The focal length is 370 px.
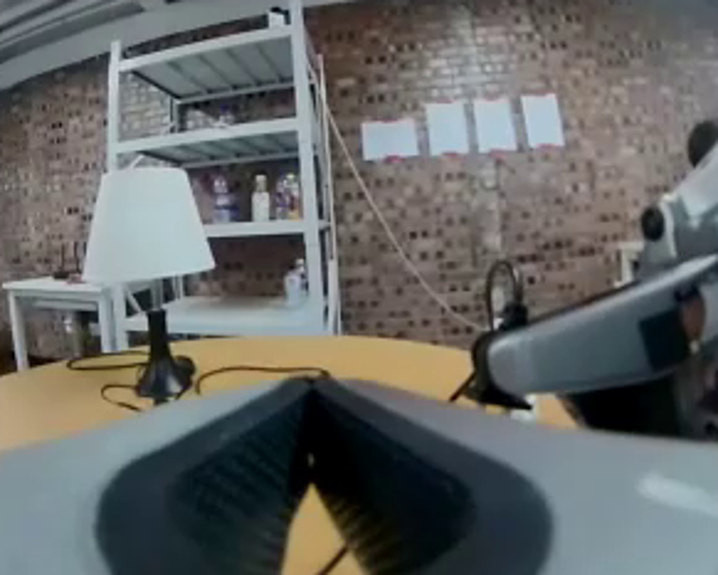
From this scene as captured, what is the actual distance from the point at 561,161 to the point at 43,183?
325.7cm

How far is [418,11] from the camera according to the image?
5.511 feet

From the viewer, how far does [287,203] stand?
1451 millimetres

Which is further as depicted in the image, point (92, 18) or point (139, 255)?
point (92, 18)

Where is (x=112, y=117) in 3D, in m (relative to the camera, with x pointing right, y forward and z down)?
(-1.089, 1.286, -0.722)

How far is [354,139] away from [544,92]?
1.066 metres

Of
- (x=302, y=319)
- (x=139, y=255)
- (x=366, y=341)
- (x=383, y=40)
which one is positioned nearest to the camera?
(x=139, y=255)

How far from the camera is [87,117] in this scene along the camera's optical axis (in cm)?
183.4

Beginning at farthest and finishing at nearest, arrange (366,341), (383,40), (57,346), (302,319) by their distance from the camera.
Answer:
(57,346), (383,40), (302,319), (366,341)

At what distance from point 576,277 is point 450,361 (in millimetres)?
1604

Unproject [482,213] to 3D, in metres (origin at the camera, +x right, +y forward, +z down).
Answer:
(0.636, 1.865, -0.358)

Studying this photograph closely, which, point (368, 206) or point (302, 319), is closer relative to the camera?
point (302, 319)

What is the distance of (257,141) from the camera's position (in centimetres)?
145.7

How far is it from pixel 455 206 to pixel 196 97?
1557 mm

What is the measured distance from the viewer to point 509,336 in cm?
15.0

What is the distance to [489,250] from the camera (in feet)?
6.230

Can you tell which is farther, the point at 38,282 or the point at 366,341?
the point at 38,282

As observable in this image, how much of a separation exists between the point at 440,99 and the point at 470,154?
0.322 meters

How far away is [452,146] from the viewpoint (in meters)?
1.806

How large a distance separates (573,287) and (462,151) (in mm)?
933

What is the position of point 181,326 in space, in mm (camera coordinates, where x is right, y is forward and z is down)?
(-702, 1404, 183)

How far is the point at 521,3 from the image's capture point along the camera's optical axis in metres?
1.659

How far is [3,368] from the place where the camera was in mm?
1965
